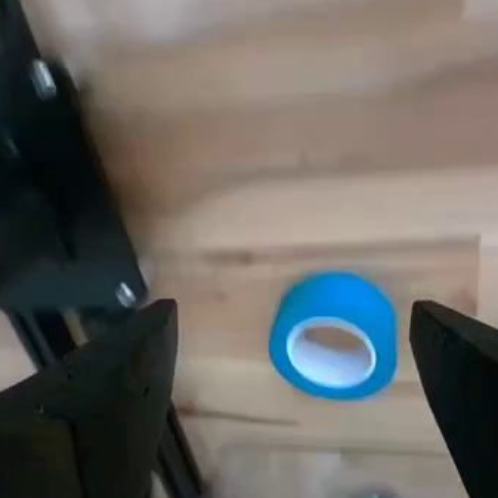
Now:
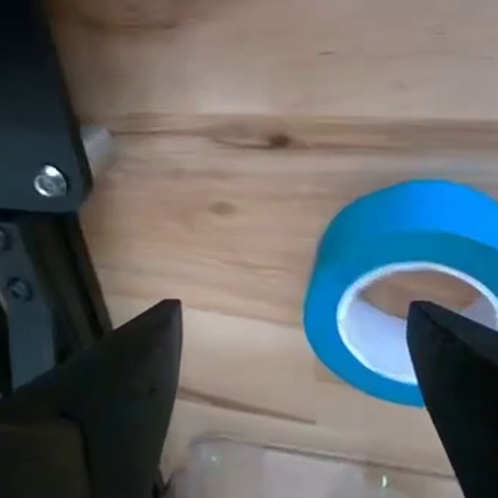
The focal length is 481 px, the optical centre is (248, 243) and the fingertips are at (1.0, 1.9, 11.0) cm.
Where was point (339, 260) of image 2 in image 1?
[287, 321]
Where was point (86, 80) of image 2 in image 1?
[138, 236]
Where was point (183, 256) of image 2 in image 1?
[199, 324]
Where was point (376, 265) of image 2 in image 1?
[308, 322]
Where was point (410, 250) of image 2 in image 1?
[321, 314]
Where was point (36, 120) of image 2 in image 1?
[113, 258]
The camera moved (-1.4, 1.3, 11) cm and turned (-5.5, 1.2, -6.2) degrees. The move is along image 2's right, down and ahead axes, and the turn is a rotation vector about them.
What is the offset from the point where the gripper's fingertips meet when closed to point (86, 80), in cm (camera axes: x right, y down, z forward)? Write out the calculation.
In image 1: (138, 236)
Lens distortion: small
Without the rotation = (138, 236) rotated by (5.5, -1.2, 6.2) degrees = (130, 177)
Disparity in y = 177 - 80 = 97 px
Pixels from centre = 177 - 243 = -66 px
Depth = (focal length * move down - pixels from centre * move ahead) / disparity = (481 * 1.3 - (-66) * 11) / 97 = (625.3 - (-726)) / 97 = 1351.3 / 97 = 13.9 cm
Right of the camera = (x - centre x) * depth / focal length = (86 - 248) * 13.9 / 481 = -4.7 cm
Down from the camera = (y - centre y) * depth / focal length = (80 - 243) * 13.9 / 481 = -4.7 cm
From the fingertips = (right, down, depth) - fingertips = (-4.7, -4.7, 13.9) - (1.0, 1.9, 11.0) = (-5.7, -6.6, 2.9) cm
Between the fingers? no
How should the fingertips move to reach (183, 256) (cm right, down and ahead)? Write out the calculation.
In image 1: (199, 324)
Lens distortion: small, but the shift is too small to rely on once the turn is undone
Depth ~ 16.9 cm
Right of the camera = (x - centre x) * depth / focal length = (183 - 248) * 16.9 / 481 = -2.3 cm
Down from the camera = (y - centre y) * depth / focal length = (256 - 243) * 16.9 / 481 = 0.5 cm
From the fingertips = (right, down, depth) - fingertips = (-2.3, 0.5, 16.9) - (1.0, 1.9, 11.0) = (-3.3, -1.4, 5.9) cm
Between the fingers? no
